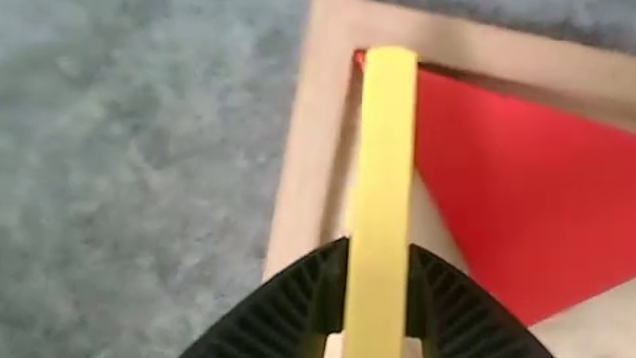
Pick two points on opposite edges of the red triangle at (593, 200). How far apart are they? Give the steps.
Real size ≈ 4.1 cm
Edges: (559, 311), (616, 127)
Size in pixels = √((616 − 559)² + (311 − 127)²) = 193 px
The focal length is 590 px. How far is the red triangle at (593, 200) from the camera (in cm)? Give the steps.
Distance from the camera = focal length × real size / size in pixels = 590 × 4.1 / 193 = 12.5 cm
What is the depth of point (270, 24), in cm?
13.3
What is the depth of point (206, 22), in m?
0.134
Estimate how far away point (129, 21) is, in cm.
13.5
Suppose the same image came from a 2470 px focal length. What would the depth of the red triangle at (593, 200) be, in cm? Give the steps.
Distance from the camera = focal length × real size / size in pixels = 2470 × 4.1 / 193 = 52.5 cm
